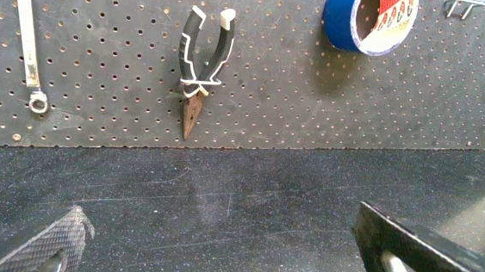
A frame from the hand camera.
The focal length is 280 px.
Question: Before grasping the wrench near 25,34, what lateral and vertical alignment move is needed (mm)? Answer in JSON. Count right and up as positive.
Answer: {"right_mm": -198, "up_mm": 26}

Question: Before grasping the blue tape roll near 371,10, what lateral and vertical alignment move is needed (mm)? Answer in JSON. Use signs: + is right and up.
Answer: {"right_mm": 177, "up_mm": 39}

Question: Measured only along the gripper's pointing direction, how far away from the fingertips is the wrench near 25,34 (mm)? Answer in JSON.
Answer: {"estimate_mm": 199}

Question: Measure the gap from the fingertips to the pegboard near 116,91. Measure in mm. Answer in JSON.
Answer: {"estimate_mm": 262}

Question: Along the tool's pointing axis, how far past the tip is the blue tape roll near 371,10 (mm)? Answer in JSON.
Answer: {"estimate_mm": 308}

